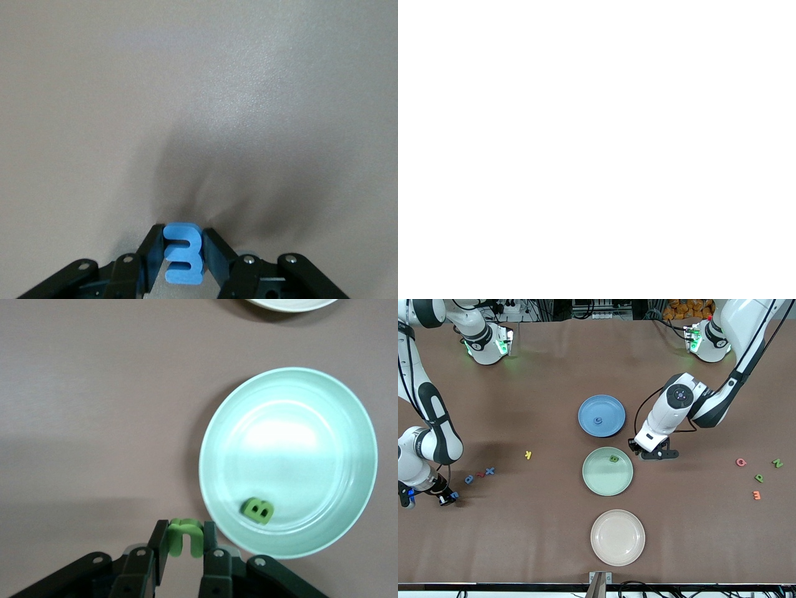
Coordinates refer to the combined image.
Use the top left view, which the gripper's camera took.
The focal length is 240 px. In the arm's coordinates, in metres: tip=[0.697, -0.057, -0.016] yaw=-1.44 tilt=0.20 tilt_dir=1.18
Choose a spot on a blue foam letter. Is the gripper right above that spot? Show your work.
Blue foam letter: at (182, 254)
Spot straight below the gripper: (184, 238)
Error right in the picture ≈ 0.004 m
Error up in the picture ≈ -0.003 m
Picture right, in the arm's axes = (cos(yaw), sin(yaw)) = (cos(-1.44), sin(-1.44)) = (0.130, -0.991)
Picture up, in the arm's axes = (-sin(yaw), cos(yaw)) = (0.991, 0.130)
Move = error right * picture right + error up * picture up = 0.004 * (0.130, -0.991) + (-0.003) * (0.991, 0.130) = (-0.002, -0.004) m
Target = tip + move = (0.697, -0.057) + (-0.002, -0.004) = (0.695, -0.061) m
Length of the move = sqrt((-0.002)^2 + (-0.004)^2) = 0.004 m
Lined up (within 0.02 m)? 0.004 < 0.02, so yes
